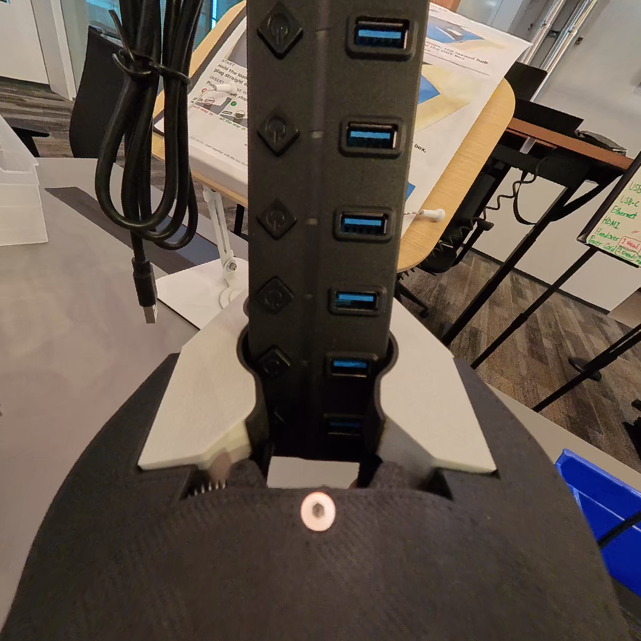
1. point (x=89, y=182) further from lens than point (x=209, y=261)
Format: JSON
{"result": true}
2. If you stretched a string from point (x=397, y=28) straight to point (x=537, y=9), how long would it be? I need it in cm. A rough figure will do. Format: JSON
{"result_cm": 454}
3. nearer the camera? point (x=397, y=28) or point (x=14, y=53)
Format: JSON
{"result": "point (x=397, y=28)"}
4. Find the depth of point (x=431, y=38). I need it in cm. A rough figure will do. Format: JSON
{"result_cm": 29}
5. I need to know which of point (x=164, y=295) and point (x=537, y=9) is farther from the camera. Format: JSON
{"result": "point (x=537, y=9)"}
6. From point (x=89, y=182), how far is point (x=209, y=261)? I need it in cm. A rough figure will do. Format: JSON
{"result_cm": 31}
